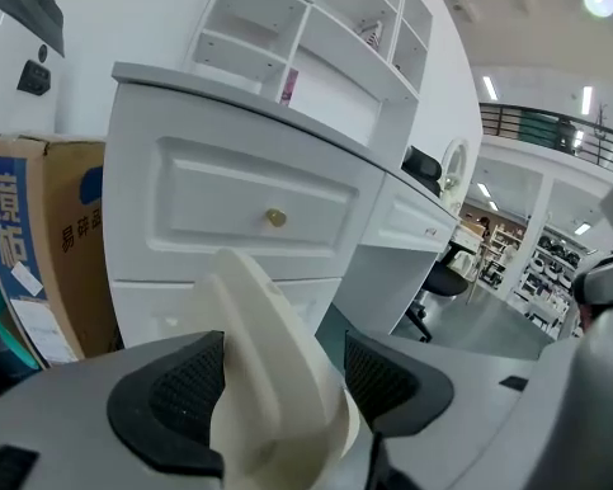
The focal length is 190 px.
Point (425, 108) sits 1157 millimeters from the camera.
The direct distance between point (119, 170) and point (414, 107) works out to 1215 millimeters.
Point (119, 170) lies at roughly 130 millimeters from the camera.
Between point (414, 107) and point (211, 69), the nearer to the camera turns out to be point (211, 69).
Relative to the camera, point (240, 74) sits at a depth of 532 millimeters.
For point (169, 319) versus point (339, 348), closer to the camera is point (169, 319).
